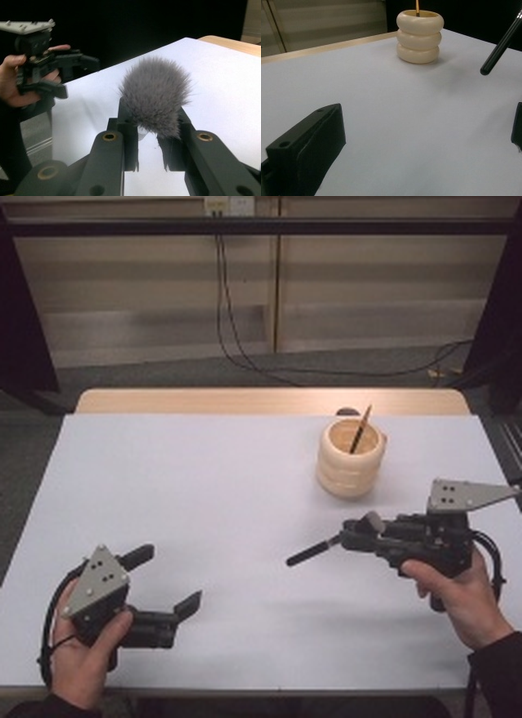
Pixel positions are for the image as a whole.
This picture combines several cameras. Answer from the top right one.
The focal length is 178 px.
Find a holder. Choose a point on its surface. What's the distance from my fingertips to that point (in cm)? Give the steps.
Where the fingertips would meet: pixel (425, 109), depth ≈ 11.4 cm
Holder: pixel (419, 37), depth ≈ 36.6 cm
Ahead = object depth − fingertip depth = 36.6 − 11.4 = 25.2 cm
Right of the fingertips ≈ 1.0 cm
Down from the fingertips ≈ -13.4 cm
Total distance = √(ahead² + right² + down²) = √(25.2² + 1.0² + (-13.4)²) = 28.6 cm
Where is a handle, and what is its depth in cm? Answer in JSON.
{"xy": [505, 40], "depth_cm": 20.3}
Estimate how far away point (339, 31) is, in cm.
153.1
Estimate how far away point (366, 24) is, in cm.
168.7
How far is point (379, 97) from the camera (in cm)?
28.9
